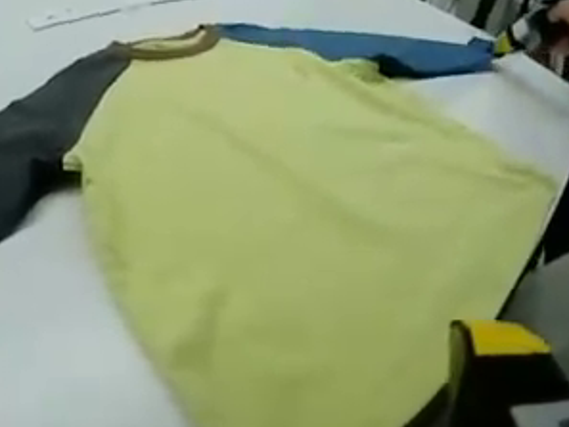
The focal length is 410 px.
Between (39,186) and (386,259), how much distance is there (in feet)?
0.799

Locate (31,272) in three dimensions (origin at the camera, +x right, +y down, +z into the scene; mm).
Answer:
(-145, 40, 203)

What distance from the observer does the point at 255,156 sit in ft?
1.010

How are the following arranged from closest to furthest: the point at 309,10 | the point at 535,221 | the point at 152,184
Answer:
the point at 152,184, the point at 535,221, the point at 309,10

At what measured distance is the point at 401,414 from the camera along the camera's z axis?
18.9 centimetres

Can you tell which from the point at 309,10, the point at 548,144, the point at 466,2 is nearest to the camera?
the point at 548,144

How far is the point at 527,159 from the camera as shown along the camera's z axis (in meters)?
0.379

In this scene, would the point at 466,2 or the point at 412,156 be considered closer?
the point at 412,156

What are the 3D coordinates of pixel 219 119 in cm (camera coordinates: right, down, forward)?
(-5.4, -7.9, 33.3)

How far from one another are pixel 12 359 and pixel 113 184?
0.138 m

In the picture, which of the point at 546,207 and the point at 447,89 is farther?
the point at 447,89

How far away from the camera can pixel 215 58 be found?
409 millimetres

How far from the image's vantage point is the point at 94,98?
0.327 m

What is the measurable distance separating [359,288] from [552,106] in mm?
490

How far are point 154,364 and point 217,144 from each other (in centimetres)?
18.0

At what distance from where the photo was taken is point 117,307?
0.203 metres

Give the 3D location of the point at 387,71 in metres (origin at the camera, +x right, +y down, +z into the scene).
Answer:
(0.129, -0.164, 0.454)

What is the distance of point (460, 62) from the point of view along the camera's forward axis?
1.708 feet

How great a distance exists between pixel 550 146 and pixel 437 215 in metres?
0.252

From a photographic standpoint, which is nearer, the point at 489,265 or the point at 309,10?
the point at 489,265

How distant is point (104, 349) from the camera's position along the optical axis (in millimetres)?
185

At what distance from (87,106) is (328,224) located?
9.07 inches

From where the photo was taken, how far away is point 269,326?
0.214 m
